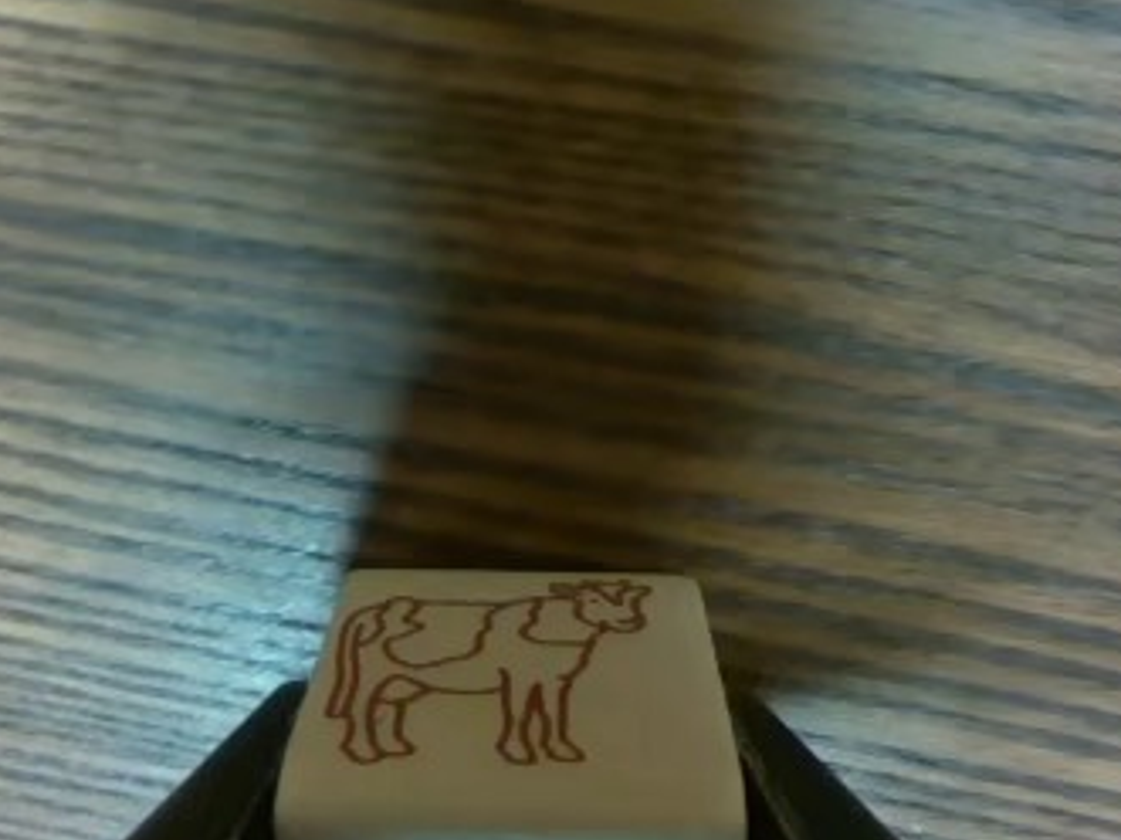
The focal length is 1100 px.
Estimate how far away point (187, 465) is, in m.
0.10
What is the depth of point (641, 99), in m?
0.09
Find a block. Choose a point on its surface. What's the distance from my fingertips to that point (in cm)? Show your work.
Where the fingertips would meet: pixel (509, 748), depth ~ 9.5 cm
Block: pixel (509, 811), depth ~ 7.3 cm
Forward = object depth - fingertip depth = 7.3 - 9.5 = -2.2 cm
Right of the fingertips ~ 0.0 cm
Down from the fingertips ~ -0.4 cm
Distance = sqrt(forward**2 + right**2 + down**2) = sqrt((-2.2)**2 + 0.0**2 + (-0.4)**2) = 2.2 cm
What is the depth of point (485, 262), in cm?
9.0
